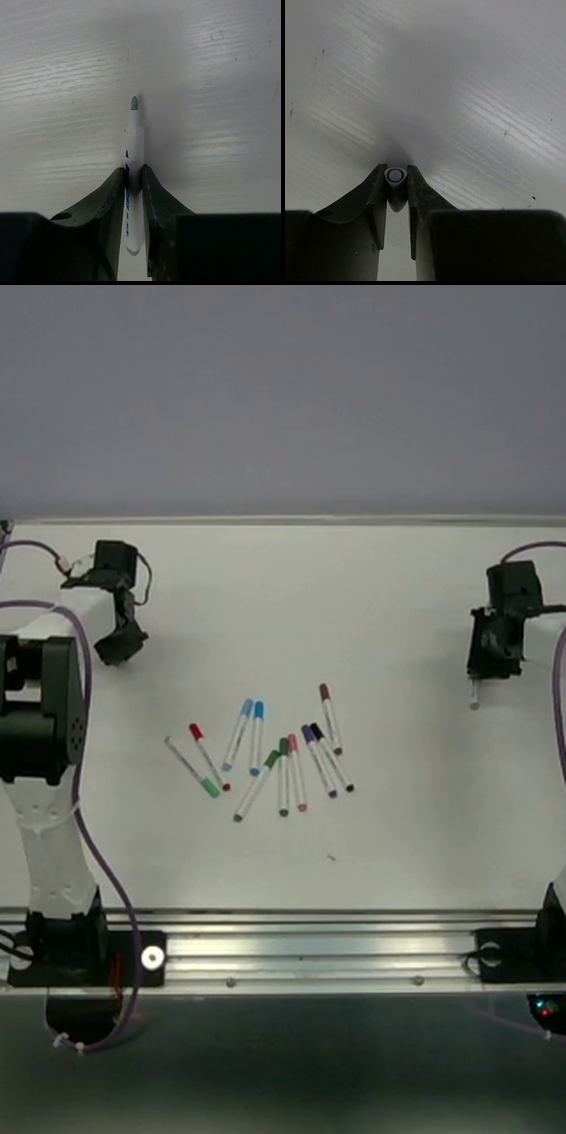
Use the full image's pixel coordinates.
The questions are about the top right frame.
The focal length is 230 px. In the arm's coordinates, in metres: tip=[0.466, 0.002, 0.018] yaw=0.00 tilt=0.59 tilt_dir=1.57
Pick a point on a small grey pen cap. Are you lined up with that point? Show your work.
Small grey pen cap: pixel (395, 175)
Where the gripper would land: (397, 168)
Gap right in the picture ~ 0.000 m
Gap up in the picture ~ 0.008 m, ignoring height (the point only appears below the landing spot because of the viewpoint)
Picture right, in the arm's axes = (cos(yaw), sin(yaw)) = (cos(0.00), sin(0.00)) = (1.000, 0.000)
Picture up, in the arm's axes = (-sin(yaw), cos(yaw)) = (0.000, 1.000)
Move = gap right * picture right + gap up * picture up = 0.000 * (1.000, 0.000) + 0.008 * (0.000, 1.000) = (0.000, 0.008) m
Target = tip + move = (0.466, 0.002) + (0.000, 0.008) = (0.466, 0.010) m
Length of the move = sqrt(0.000**2 + 0.008**2) = 0.008 m
Lined up (within 0.02 m)? 0.008 < 0.02, so yes
